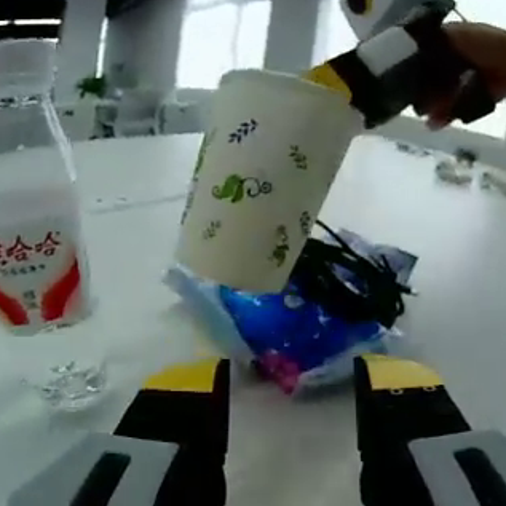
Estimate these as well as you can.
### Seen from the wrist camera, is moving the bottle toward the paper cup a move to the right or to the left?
right

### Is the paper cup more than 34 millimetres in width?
yes

